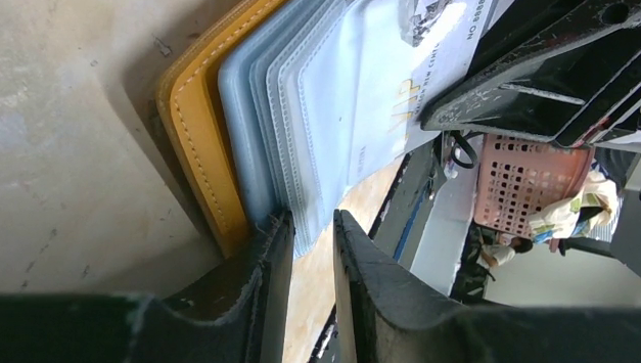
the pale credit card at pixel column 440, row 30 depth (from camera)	6 in.
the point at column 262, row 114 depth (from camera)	4 in.
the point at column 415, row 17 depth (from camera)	5 in.
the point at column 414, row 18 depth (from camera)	5 in.
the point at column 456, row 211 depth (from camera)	26 in.
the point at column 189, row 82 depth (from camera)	4 in.
